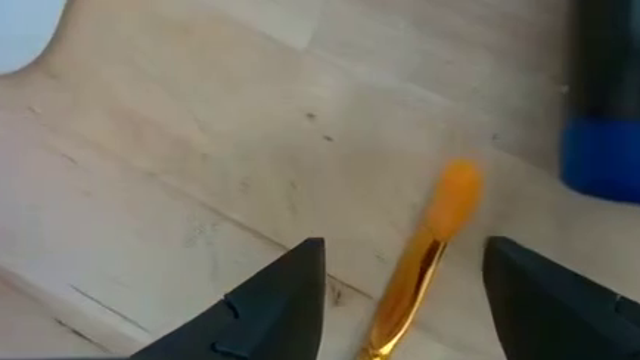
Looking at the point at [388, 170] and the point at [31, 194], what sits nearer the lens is the point at [388, 170].
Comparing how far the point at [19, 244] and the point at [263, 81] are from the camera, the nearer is the point at [263, 81].
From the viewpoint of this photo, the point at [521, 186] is 9 cm away.
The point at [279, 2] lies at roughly 9 cm from the camera.
